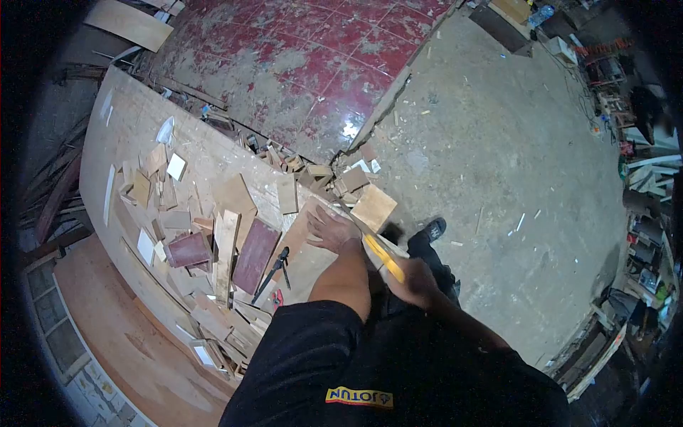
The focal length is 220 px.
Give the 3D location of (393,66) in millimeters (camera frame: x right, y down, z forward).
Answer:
(230, -886, 1011)

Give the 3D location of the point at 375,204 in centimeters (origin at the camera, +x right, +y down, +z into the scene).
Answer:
(6.0, -4.7, 60.3)

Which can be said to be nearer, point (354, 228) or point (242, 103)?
point (354, 228)

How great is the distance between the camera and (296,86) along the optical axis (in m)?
1.081

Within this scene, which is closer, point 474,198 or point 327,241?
point 327,241

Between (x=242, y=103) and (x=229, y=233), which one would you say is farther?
(x=242, y=103)

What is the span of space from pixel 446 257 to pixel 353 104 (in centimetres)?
115.8

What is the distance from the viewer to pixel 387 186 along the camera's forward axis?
132.1 cm

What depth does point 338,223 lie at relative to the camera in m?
0.580

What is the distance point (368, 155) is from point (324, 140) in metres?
0.279

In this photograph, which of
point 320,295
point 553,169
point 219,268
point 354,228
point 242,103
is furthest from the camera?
point 553,169

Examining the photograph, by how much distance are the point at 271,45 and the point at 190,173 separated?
103.8cm

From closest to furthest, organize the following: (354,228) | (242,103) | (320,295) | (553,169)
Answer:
(320,295), (354,228), (242,103), (553,169)

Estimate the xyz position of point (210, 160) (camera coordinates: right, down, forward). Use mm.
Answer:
(-485, -205, 610)

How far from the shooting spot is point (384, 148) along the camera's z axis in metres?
1.258

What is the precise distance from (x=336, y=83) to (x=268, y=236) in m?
0.948

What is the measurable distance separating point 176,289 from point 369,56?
155.2 centimetres

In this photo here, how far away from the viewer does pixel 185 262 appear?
0.608 metres

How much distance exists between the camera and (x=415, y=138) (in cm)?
122.4

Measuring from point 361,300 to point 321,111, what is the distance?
1117 mm

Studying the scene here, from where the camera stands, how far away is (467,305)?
60.86 inches

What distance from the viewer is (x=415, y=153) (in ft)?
4.130

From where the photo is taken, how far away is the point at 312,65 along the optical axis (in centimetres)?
103.9
